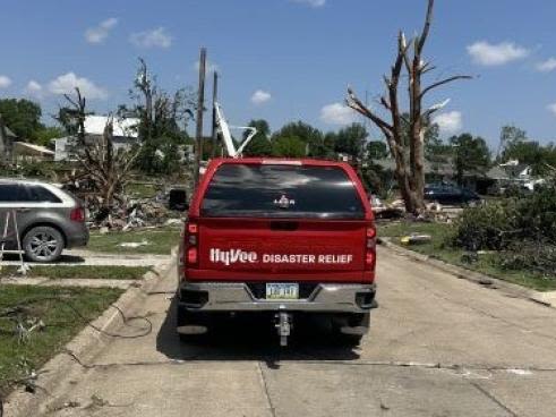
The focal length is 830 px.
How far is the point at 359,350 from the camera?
9177mm

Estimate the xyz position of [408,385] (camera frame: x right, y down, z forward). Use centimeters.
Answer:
(118, 161, 752)

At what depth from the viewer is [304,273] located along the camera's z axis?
8.35m

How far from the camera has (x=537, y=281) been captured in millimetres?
15726

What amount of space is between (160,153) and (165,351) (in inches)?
2448

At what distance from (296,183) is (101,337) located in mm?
2859

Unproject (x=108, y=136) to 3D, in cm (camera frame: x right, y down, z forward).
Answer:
(-628, -266, 3097)

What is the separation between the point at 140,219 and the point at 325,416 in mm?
25025

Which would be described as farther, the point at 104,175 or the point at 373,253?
the point at 104,175

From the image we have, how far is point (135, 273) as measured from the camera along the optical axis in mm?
14648

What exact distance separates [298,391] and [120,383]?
1.60 m

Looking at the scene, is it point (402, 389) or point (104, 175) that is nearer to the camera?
point (402, 389)

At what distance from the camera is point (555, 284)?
15.2 meters

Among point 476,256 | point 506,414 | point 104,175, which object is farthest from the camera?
point 104,175

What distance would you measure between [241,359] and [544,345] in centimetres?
378

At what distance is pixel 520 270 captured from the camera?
57.0 ft

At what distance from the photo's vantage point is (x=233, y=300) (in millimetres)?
8262

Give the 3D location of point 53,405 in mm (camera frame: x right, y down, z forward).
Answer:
(-1803, 1580, 6743)

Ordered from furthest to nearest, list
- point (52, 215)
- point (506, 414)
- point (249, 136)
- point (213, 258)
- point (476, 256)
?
point (249, 136), point (476, 256), point (52, 215), point (213, 258), point (506, 414)

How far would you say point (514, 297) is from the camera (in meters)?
14.7

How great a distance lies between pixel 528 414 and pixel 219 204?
140 inches

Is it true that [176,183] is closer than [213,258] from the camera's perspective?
No

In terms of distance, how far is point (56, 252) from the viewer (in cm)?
1621
